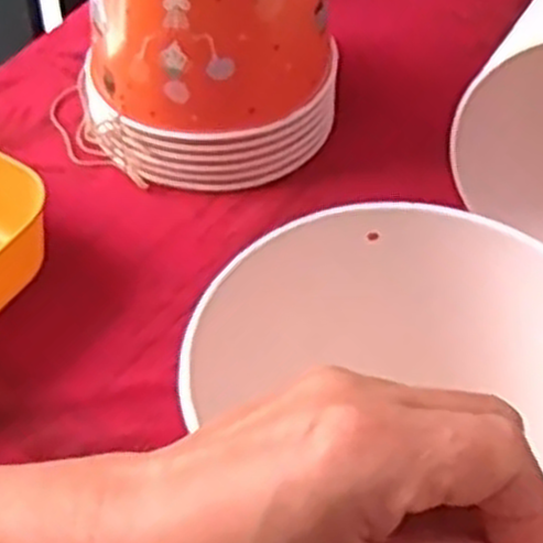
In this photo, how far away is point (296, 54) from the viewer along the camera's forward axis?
1.746 feet

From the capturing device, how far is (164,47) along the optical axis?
0.505m

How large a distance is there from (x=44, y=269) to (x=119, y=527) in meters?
0.302

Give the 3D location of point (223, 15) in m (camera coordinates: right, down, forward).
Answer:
(-0.028, -0.142, 0.492)

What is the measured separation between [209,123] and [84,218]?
0.101 meters

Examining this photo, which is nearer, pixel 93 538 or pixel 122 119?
pixel 93 538

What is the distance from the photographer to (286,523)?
0.729 feet

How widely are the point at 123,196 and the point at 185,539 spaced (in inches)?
14.49

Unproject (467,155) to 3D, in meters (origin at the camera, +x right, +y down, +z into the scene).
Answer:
(0.107, -0.064, 0.507)

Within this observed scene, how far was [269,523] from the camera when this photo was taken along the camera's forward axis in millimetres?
223

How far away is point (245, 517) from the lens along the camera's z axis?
8.90 inches

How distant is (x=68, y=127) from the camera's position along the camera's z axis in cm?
61.2

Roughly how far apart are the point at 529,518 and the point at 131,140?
0.379m

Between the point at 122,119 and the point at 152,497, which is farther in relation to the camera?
the point at 122,119

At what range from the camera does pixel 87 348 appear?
1.577 feet

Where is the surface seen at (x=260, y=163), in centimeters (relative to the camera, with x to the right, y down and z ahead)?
(-0.8, -6.9, 57.1)

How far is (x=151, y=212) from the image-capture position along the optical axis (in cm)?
56.0

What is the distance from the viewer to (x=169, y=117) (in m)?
0.537

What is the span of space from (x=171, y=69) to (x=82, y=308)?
0.149 meters

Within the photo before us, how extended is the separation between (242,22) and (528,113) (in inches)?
6.41
